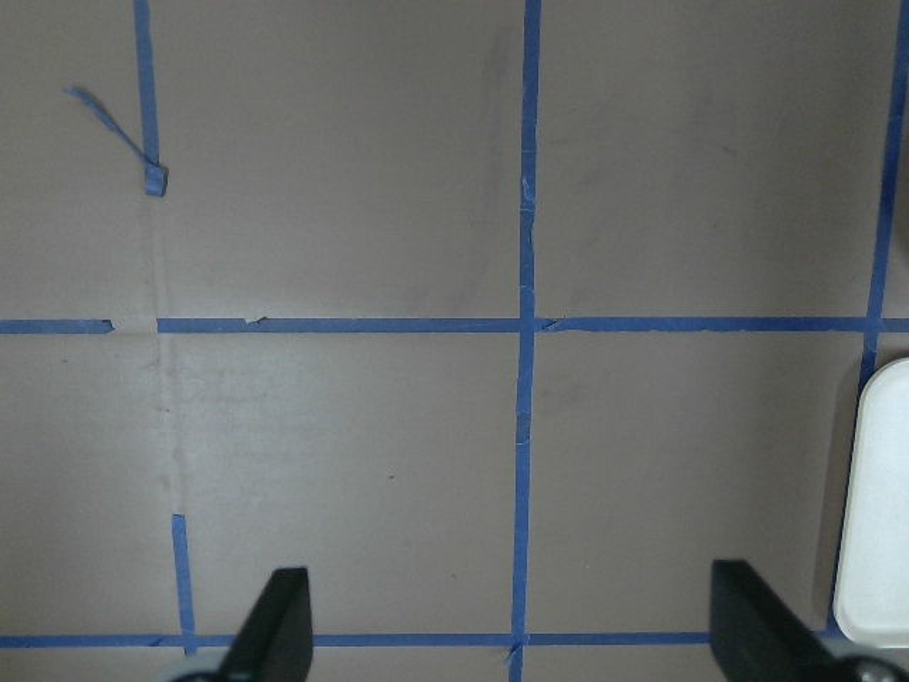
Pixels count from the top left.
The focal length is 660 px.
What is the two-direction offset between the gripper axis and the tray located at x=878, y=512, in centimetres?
It's 29.3 centimetres right and 10.1 centimetres down in the gripper's frame.

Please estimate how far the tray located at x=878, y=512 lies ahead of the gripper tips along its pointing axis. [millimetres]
310 millimetres in the pointing direction.

